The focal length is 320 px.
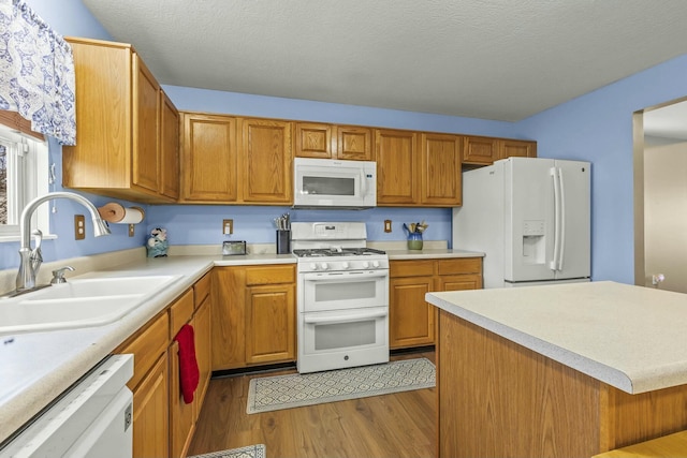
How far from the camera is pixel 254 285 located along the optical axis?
95.7 inches

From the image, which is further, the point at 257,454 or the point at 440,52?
the point at 440,52

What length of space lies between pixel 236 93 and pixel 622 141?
3.38 metres

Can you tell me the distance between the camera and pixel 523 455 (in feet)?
2.87

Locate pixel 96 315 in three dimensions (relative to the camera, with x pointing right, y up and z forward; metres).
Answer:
(-0.91, -0.32, 1.16)

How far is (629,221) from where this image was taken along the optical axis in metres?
2.58

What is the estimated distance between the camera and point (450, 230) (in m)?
3.52

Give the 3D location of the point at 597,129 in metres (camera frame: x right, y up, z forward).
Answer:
(2.28, 0.90, 2.84)

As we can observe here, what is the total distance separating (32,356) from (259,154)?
2226 mm

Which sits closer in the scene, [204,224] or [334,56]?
[334,56]

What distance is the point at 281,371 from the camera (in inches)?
99.0

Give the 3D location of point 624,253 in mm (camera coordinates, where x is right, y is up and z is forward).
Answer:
(2325, -205, 2613)

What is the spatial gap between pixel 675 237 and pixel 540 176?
318cm

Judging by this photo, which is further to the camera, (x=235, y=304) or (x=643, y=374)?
(x=235, y=304)

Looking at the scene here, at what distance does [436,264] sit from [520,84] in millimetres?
1733

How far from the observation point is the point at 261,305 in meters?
2.45

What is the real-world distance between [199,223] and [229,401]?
4.99 ft

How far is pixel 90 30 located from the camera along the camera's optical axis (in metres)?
1.86

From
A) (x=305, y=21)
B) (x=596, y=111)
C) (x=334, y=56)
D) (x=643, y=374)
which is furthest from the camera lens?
(x=596, y=111)

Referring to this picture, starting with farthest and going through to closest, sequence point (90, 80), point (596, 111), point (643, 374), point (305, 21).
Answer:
point (596, 111) → point (305, 21) → point (90, 80) → point (643, 374)

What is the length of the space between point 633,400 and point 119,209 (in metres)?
2.31

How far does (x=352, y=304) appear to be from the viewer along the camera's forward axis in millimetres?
2539

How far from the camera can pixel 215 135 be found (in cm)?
258
